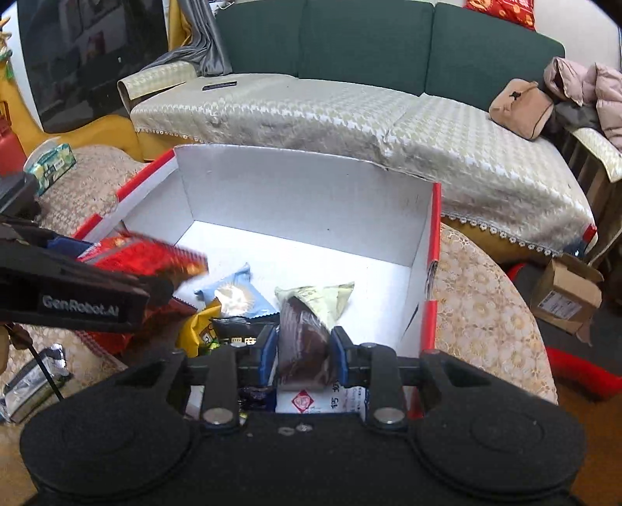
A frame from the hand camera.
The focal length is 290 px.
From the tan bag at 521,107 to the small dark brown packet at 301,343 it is 43.5 in.
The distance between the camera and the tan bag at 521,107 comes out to 27.0 in.
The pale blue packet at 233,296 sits 9.8 in from the camera.
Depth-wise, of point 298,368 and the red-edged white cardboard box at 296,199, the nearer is point 298,368.
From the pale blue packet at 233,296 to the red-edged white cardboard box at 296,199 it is 4.4 in.
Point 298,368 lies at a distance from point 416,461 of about 3.6 in.
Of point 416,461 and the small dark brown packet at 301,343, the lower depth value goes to point 416,461.
